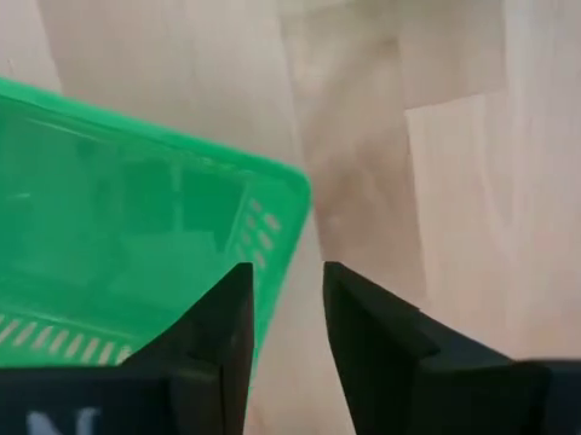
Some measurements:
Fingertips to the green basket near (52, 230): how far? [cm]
11.9cm
